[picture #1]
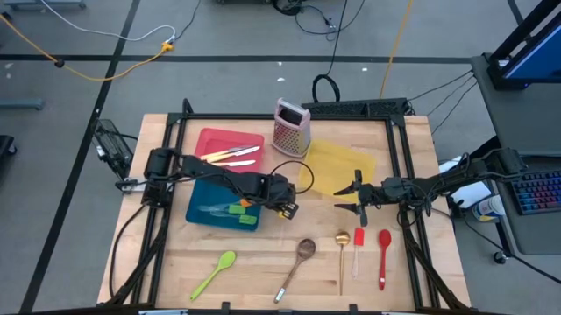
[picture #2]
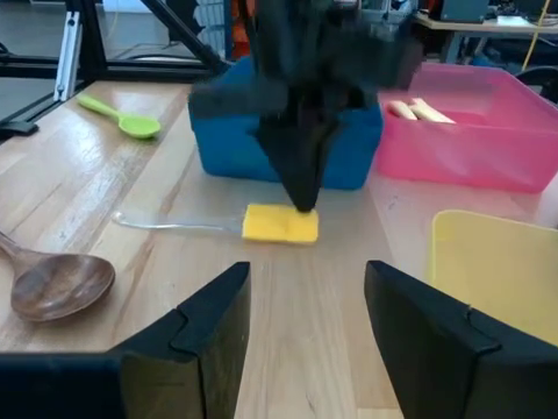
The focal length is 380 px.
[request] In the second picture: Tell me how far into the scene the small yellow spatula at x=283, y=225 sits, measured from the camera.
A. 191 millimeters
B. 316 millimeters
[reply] B
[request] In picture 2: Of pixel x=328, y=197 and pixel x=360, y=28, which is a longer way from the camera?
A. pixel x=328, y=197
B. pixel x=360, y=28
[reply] A
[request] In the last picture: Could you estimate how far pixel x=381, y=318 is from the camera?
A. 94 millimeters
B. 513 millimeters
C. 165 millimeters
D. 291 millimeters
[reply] A
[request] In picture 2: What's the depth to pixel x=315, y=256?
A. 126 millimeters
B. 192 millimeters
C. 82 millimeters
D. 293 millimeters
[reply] D
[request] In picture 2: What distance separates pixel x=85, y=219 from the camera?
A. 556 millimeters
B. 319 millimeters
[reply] B
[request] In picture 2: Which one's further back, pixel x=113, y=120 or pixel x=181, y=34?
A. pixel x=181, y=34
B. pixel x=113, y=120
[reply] A
